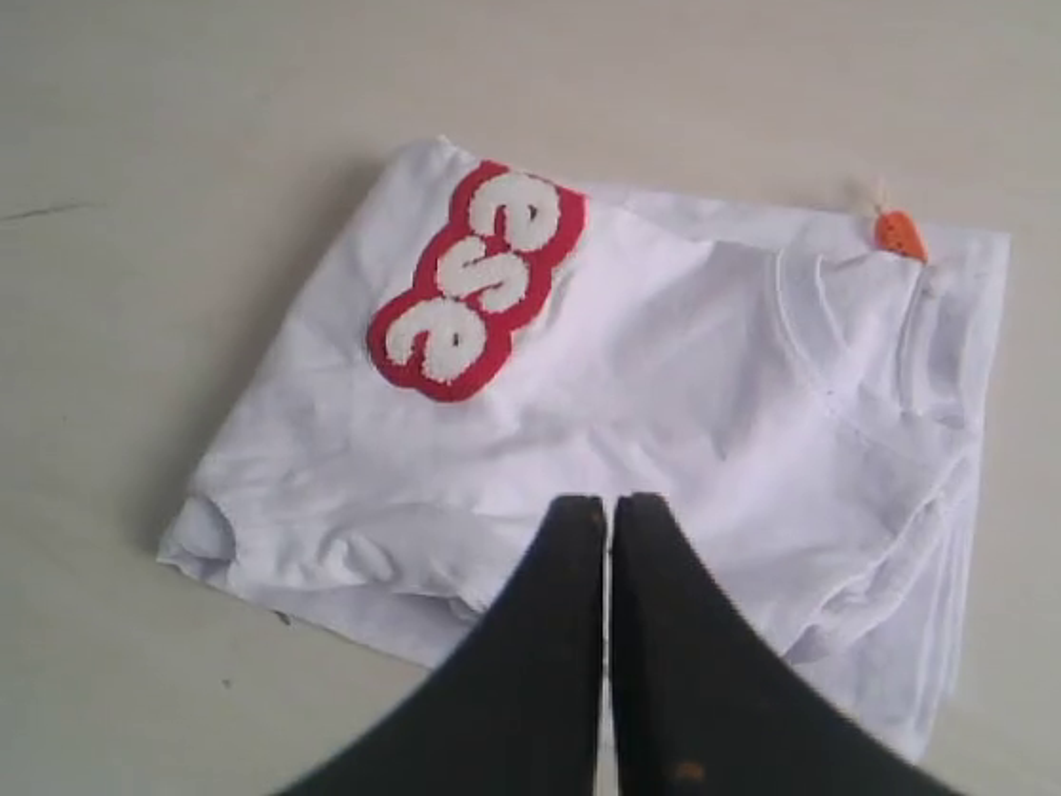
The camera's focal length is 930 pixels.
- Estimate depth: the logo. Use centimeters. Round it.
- 42 cm
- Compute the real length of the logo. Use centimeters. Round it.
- 11 cm
